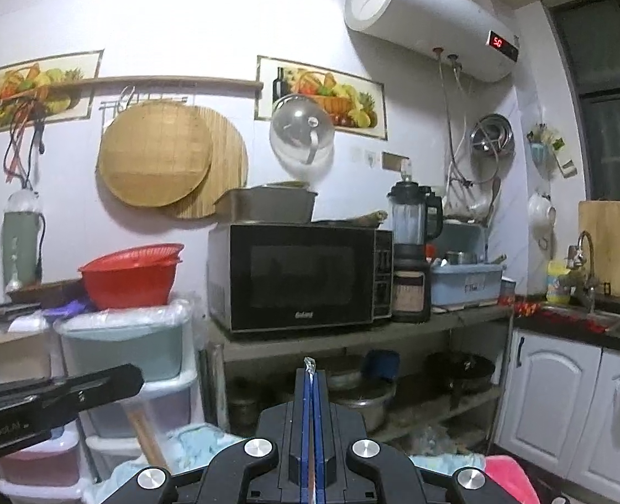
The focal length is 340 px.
Question: Camera distance of the surface at (386, 89) (m)? Return JSON.
Answer: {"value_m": 1.42}

Question: Camera distance of the surface at (419, 450) (m)? Return JSON.
Answer: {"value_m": 1.01}

Question: Camera distance of the surface at (245, 37) (m)? Return JSON.
Answer: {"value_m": 1.15}

Question: Camera distance of the surface at (521, 225) (m)? Return JSON.
Answer: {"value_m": 1.47}

Question: Camera distance of the surface at (435, 157) (m)? Return JSON.
Answer: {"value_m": 1.52}

